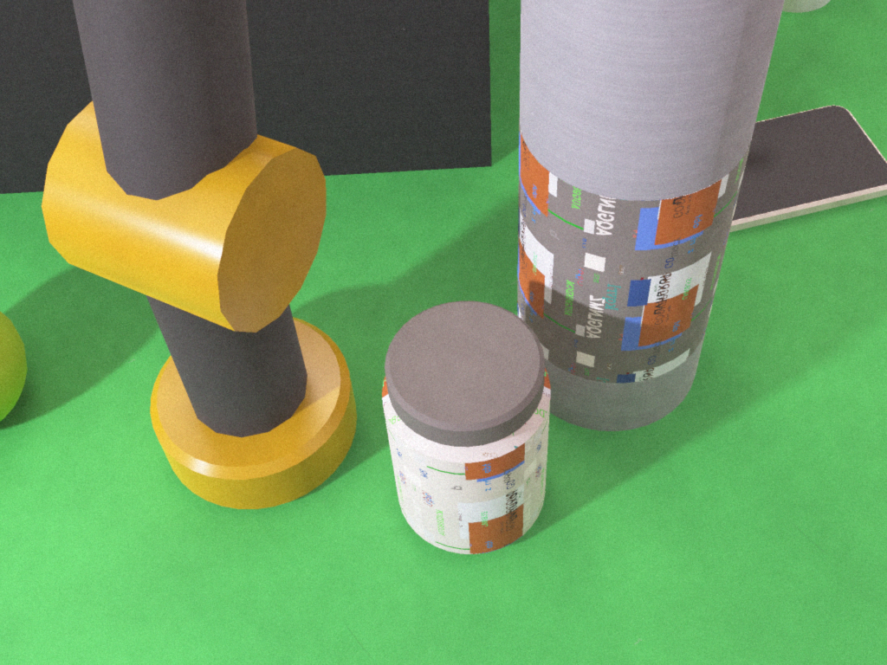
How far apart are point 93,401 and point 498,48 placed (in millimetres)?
332

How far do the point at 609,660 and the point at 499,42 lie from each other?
401 mm

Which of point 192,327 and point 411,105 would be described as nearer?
point 192,327

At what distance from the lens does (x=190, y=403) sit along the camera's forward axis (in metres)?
0.493

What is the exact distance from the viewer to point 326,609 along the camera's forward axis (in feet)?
1.534

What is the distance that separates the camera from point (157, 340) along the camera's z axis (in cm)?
56.0

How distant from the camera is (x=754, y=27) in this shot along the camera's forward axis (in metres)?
0.343

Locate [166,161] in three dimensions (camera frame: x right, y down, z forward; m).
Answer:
(-0.091, -0.056, 0.359)

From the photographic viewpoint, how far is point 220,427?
47.7cm

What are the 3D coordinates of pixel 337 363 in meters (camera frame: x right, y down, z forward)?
(-0.049, 0.014, 0.502)

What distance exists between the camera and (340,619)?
1.523ft

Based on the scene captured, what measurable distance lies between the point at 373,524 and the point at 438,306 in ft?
0.383

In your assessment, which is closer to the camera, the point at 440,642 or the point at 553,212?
the point at 553,212

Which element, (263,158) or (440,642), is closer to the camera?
(263,158)

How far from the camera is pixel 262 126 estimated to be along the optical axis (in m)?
0.595

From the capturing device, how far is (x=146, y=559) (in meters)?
0.485

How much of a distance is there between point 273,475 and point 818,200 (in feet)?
1.065

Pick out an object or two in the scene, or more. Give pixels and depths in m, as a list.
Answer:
- jar (468,425): 0.398 m
